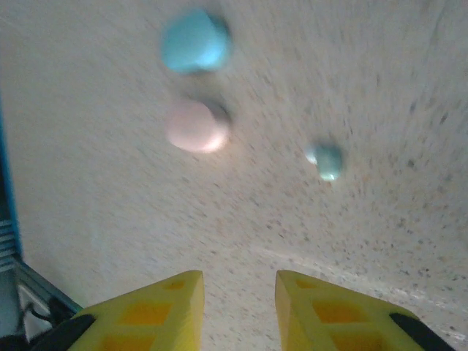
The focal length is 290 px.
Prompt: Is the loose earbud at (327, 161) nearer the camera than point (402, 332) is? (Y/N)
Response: N

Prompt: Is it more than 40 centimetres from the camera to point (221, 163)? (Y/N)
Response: N

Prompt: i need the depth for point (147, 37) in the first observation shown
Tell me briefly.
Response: Roughly 28.0 centimetres from the viewpoint.

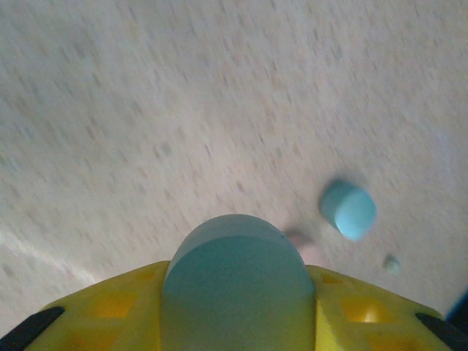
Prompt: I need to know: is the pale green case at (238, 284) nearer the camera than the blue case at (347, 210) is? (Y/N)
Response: Y

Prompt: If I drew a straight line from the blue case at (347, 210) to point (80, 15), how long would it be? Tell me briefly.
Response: ~22.2 centimetres

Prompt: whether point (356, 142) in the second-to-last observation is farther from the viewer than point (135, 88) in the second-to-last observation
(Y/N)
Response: N

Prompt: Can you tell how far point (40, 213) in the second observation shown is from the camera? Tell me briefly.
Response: 14.7 centimetres.

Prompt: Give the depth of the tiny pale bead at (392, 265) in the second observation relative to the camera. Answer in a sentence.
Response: That's 36.0 centimetres.

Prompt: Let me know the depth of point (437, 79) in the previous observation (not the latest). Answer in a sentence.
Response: It's roughly 15.1 centimetres from the lens.

